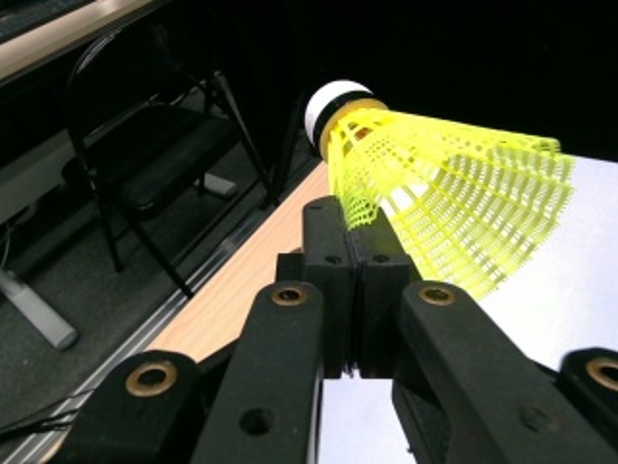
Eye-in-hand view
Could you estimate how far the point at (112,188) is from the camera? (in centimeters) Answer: 103.7
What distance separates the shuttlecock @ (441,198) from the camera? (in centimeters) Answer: 12.1
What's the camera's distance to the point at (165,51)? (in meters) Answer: 0.982
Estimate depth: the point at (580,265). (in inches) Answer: 14.6
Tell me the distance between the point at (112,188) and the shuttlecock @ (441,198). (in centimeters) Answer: 106.0
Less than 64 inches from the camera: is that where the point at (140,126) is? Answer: yep
